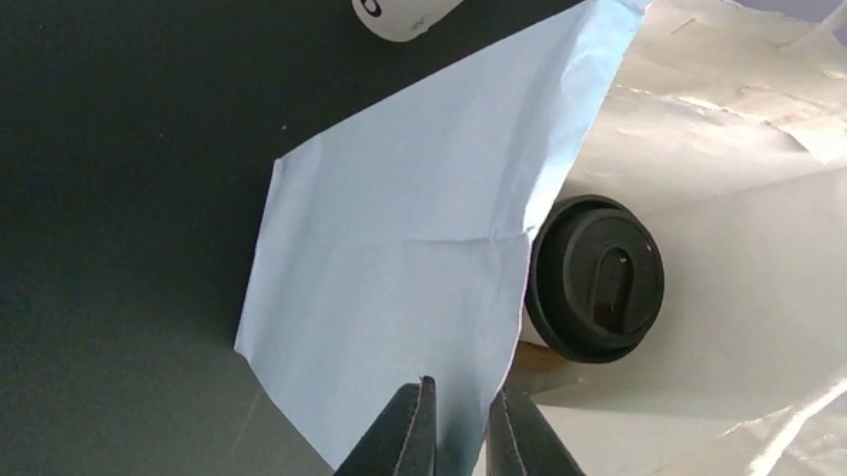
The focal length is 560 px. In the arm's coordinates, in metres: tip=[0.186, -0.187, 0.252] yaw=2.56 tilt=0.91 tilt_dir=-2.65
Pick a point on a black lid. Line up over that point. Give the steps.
Black lid: at (596, 282)
Where the gripper would land: (461, 412)
Offset right in the image: about 0.144 m
Offset up in the image: about 0.059 m
Image right, in the arm's axes = (cos(yaw), sin(yaw)) = (cos(2.56), sin(2.56)) = (-0.836, 0.549)
Image up, in the arm's axes = (-sin(yaw), cos(yaw)) = (-0.549, -0.836)
Move = offset right * image right + offset up * image up = 0.144 * (-0.836, 0.549) + 0.059 * (-0.549, -0.836) = (-0.153, 0.030) m
Target = tip + move = (0.186, -0.187) + (-0.153, 0.030) = (0.033, -0.157) m
Distance to move = sqrt((-0.153)^2 + 0.030^2) = 0.156 m
Lined up before moving (within 0.02 m)? 0.156 >= 0.02, so no
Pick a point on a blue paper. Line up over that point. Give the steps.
Blue paper: at (404, 215)
Where the gripper would land: (461, 412)
Offset right in the image: about 0.006 m (as if seen from straight overhead; perspective puts the point's pixel left of the landing spot)
Offset up in the image: about 0.048 m
Image right, in the arm's axes = (cos(yaw), sin(yaw)) = (cos(2.56), sin(2.56)) = (-0.836, 0.549)
Image up, in the arm's axes = (-sin(yaw), cos(yaw)) = (-0.549, -0.836)
Move = offset right * image right + offset up * image up = 0.006 * (-0.836, 0.549) + 0.048 * (-0.549, -0.836) = (-0.031, -0.037) m
Target = tip + move = (0.186, -0.187) + (-0.031, -0.037) = (0.155, -0.224) m
Distance to move = sqrt((-0.031)^2 + (-0.037)^2) = 0.048 m
Lined up before moving (within 0.02 m)? 0.048 >= 0.02, so no
